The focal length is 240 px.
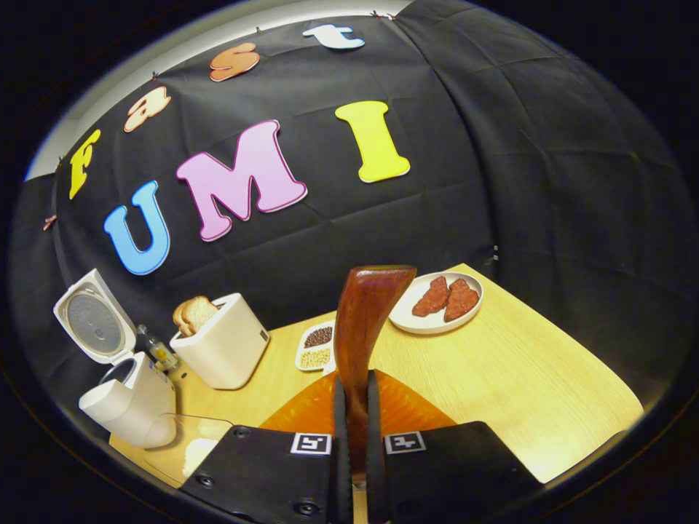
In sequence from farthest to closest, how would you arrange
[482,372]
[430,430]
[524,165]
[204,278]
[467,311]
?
[204,278], [524,165], [467,311], [482,372], [430,430]

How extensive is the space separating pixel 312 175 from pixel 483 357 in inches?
23.90

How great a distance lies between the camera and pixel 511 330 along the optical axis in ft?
0.917

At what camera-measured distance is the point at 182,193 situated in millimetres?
556

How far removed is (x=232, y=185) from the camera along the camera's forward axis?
573 mm

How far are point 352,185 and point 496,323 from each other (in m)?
0.515

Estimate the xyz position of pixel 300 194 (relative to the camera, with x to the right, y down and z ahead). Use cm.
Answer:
(-13.4, -20.9, 60.3)

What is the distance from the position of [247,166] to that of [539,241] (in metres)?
0.892

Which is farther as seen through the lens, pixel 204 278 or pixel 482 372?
pixel 204 278

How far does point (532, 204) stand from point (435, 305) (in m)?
0.480

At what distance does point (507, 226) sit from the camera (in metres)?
0.631

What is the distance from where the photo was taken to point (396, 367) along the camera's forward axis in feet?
1.047

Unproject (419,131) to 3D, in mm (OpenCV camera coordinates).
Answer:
(210, -453, 582)

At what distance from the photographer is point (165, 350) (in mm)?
516

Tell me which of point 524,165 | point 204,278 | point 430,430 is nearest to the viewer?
point 430,430

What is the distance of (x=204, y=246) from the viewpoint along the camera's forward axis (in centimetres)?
61.2

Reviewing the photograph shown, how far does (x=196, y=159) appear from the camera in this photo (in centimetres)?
53.0

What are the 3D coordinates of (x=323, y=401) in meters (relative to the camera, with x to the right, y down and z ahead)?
(-0.013, 0.078, 0.095)

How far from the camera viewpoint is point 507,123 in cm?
43.7

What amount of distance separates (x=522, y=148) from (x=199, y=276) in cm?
107.1

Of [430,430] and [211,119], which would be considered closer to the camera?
[430,430]

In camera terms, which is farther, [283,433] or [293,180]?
[293,180]

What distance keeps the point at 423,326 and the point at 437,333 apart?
3.3 cm
